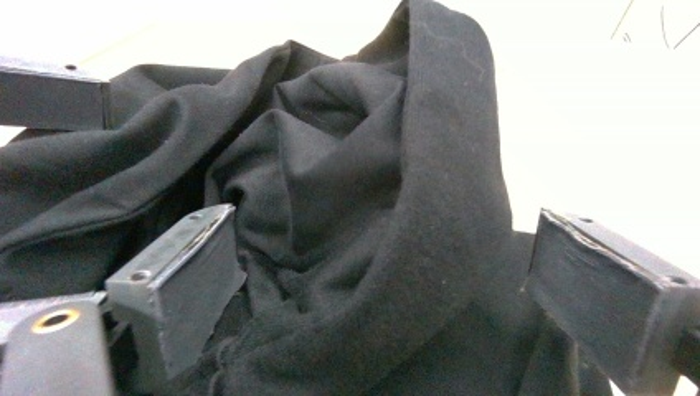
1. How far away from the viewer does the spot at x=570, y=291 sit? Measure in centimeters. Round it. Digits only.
8
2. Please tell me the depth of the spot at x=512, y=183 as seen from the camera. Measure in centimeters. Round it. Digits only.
21
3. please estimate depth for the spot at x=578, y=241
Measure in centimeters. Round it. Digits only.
8
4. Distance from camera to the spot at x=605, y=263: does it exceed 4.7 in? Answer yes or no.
No
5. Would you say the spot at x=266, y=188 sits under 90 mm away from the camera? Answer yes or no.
No
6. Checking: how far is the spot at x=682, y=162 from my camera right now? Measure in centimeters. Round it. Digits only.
22
